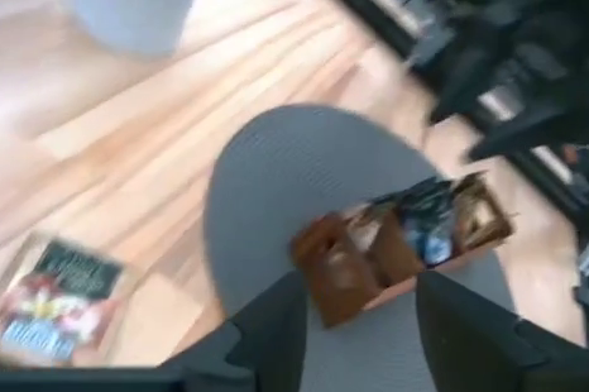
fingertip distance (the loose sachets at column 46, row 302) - 20 cm.
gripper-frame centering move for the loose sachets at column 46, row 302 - Left by 17 cm, down by 7 cm.
